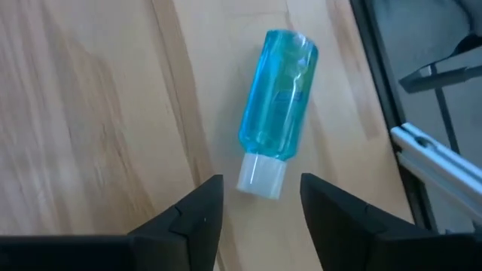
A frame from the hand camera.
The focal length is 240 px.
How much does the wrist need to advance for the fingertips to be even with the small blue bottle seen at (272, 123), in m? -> 0.020 meters along the approach axis.
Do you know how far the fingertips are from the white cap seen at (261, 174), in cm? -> Distance is 1.1 centimeters.
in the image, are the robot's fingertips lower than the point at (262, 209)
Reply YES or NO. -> NO.
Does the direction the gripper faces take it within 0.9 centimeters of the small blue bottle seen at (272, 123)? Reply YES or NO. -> NO.
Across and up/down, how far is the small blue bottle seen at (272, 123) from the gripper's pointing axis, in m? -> Move 0.005 meters right and 0.020 meters up.
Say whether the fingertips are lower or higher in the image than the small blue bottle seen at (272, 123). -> The fingertips are lower in the image.
